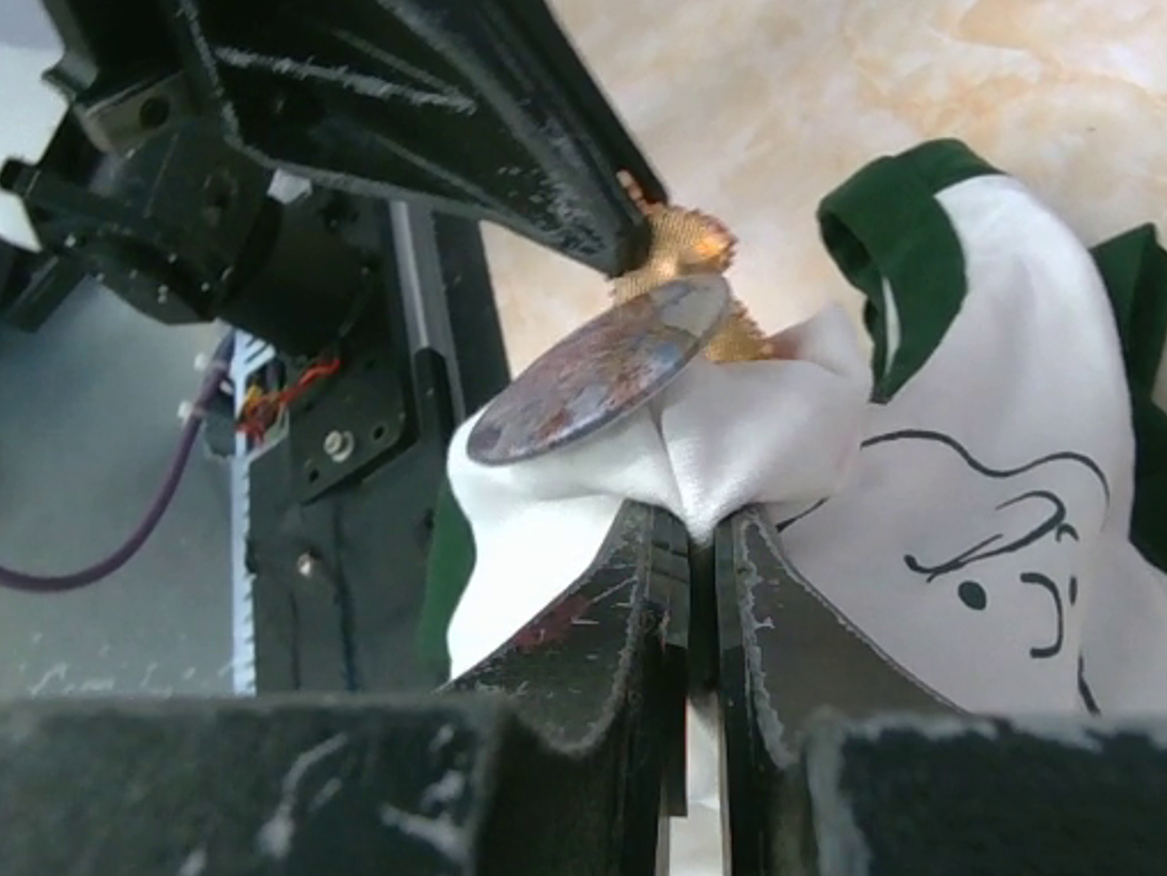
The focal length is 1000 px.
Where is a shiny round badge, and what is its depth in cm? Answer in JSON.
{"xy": [597, 377], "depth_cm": 13.9}
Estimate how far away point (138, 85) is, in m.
0.177
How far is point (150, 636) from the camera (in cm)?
46.9
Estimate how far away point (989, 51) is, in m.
0.368
